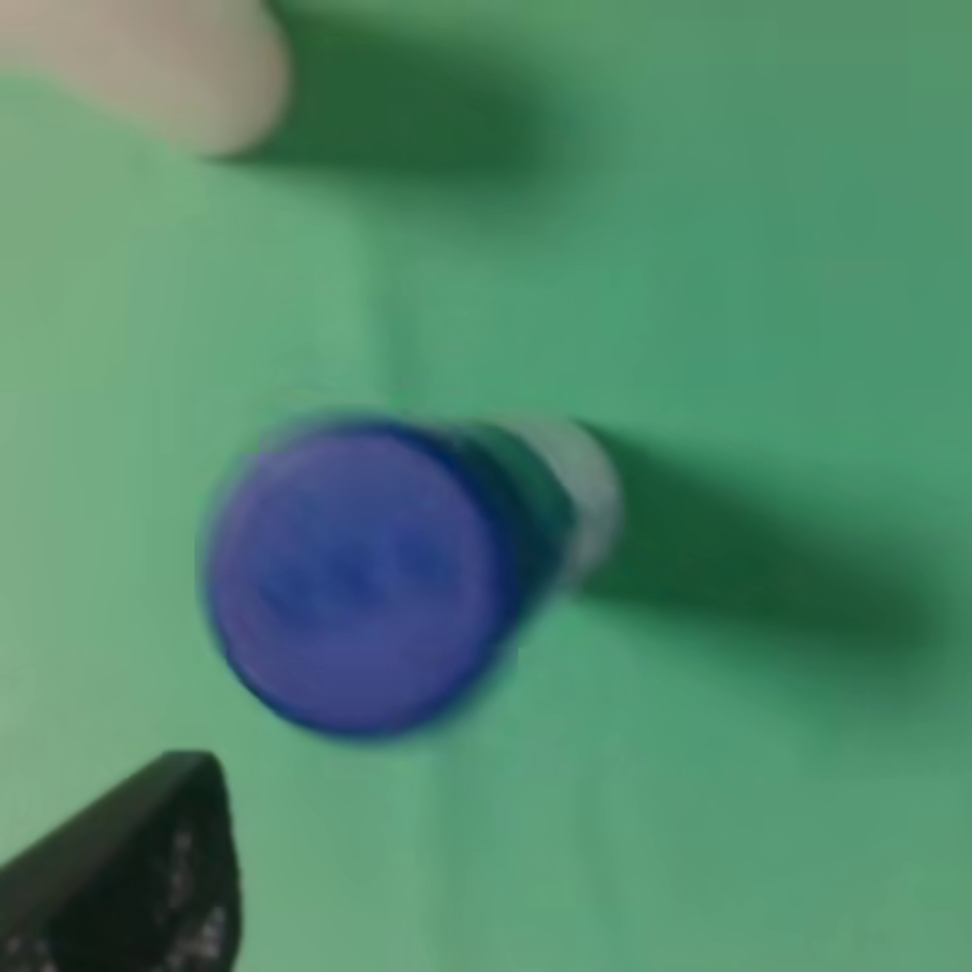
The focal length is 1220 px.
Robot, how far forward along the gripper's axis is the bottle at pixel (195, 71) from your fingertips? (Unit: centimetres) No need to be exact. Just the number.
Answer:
22
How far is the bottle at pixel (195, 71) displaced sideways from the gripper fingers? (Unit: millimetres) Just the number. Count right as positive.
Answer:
-113
